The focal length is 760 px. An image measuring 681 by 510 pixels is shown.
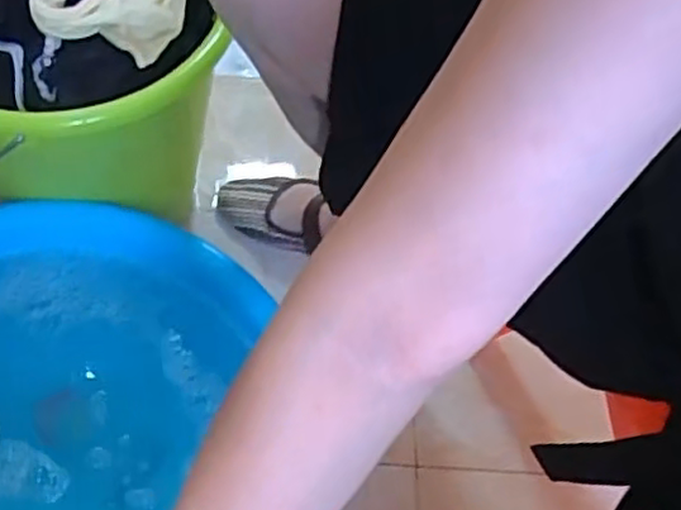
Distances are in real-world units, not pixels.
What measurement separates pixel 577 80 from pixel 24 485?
1.764 ft

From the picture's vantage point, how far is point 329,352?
30.0 cm

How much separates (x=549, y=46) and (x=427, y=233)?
6.6cm

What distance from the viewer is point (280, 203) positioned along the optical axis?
891 millimetres

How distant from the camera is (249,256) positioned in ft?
2.896

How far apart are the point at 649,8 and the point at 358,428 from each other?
17.5 centimetres

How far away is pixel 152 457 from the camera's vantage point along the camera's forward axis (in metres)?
0.615

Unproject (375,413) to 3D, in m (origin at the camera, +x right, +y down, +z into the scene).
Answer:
(0.013, 0.066, 0.318)

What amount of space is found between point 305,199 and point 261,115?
18.4cm

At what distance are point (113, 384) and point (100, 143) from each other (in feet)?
0.686

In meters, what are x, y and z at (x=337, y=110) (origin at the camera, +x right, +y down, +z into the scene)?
(-0.007, -0.105, 0.600)

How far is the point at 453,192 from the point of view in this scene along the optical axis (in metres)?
0.268

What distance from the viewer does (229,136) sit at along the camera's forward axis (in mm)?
1019

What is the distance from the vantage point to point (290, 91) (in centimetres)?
60.1

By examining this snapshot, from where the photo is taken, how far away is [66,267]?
2.295 feet

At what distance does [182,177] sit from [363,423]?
467 millimetres

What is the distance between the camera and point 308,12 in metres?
0.570

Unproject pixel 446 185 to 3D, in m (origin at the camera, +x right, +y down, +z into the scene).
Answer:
(0.033, -0.021, 0.269)
